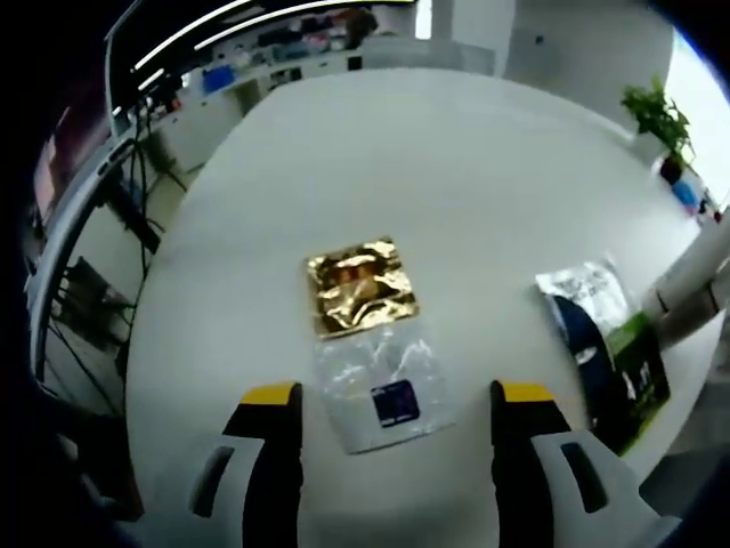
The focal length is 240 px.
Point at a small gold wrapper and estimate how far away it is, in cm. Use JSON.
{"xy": [358, 282], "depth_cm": 15.5}
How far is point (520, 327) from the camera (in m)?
0.135
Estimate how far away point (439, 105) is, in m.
0.353
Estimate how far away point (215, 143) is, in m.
1.629
